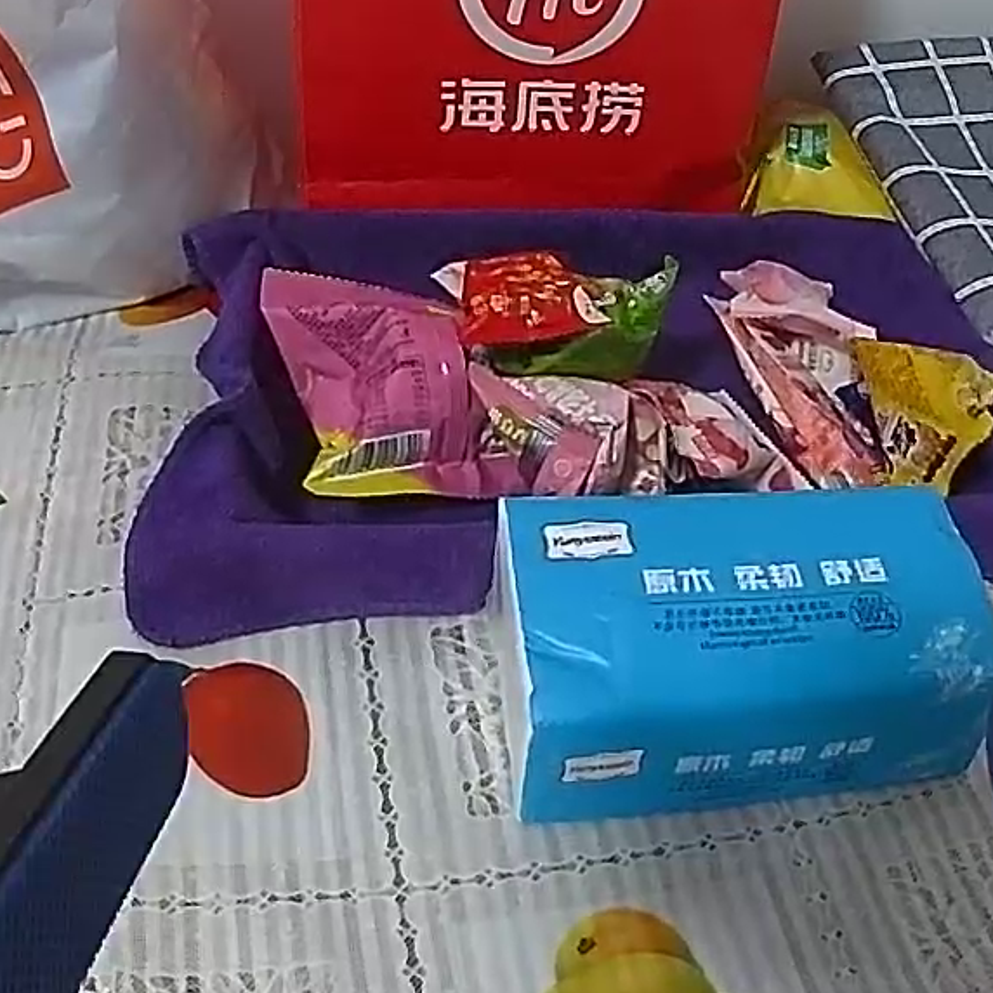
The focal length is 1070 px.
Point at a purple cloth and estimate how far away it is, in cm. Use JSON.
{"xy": [235, 549], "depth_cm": 33.8}
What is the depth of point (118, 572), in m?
0.36
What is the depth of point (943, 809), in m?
0.32
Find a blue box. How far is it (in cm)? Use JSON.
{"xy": [707, 643], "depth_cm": 29.9}
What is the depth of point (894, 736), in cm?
31.1
